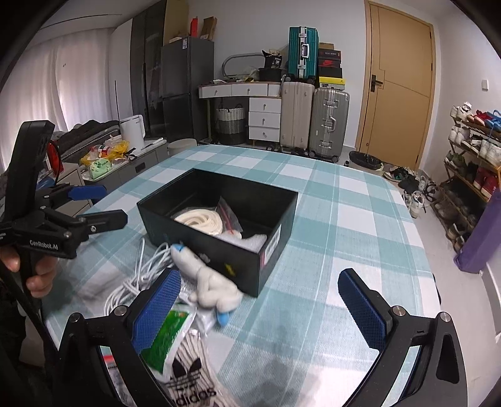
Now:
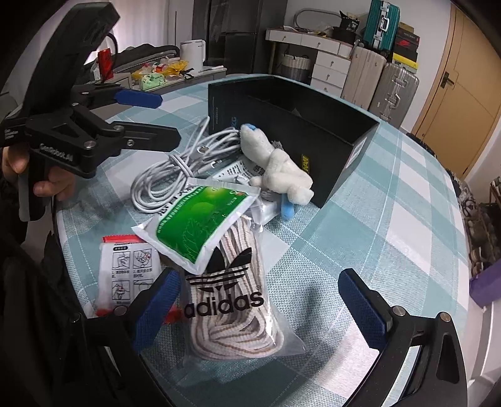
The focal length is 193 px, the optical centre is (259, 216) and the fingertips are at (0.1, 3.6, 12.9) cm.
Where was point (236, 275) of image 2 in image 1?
[194, 377]
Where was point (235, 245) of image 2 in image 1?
[188, 355]
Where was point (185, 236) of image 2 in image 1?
[151, 355]
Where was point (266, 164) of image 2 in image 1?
[196, 282]
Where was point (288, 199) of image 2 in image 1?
[219, 311]
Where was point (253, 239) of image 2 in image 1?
[200, 349]
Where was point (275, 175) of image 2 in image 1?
[203, 296]
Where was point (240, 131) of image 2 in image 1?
[171, 253]
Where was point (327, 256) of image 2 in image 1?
[269, 339]
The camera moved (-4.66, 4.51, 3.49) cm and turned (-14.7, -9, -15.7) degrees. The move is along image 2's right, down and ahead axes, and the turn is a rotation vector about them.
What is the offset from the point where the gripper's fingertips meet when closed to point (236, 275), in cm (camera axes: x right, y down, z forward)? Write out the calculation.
In image 1: (194, 377)
Lens distortion: too large to triangulate
Depth by eye ≈ 10.5 cm
Right of the camera = (x − centre x) × depth ÷ focal length = (236 − 259) × 10.5 ÷ 193 = -1.3 cm
Down from the camera = (y − centre y) × depth ÷ focal length = (275 − 216) × 10.5 ÷ 193 = 3.2 cm
From the fingertips = (right, down, depth) − fingertips = (-1.3, 3.2, 10.5) − (0.1, 3.6, 12.9) = (-1.4, -0.4, -2.4) cm
Between the fingers? yes
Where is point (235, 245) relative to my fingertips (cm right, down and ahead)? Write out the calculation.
In image 1: (188, 355)
Lens distortion: too large to triangulate
Depth by eye ≈ 11.5 cm
Right of the camera = (x − centre x) × depth ÷ focal length = (235 − 259) × 11.5 ÷ 193 = -1.4 cm
Down from the camera = (y − centre y) × depth ÷ focal length = (245 − 216) × 11.5 ÷ 193 = 1.7 cm
From the fingertips = (right, down, depth) − fingertips = (-1.4, 1.7, 11.5) − (0.1, 3.6, 12.9) = (-1.5, -1.9, -1.4) cm
Between the fingers? no
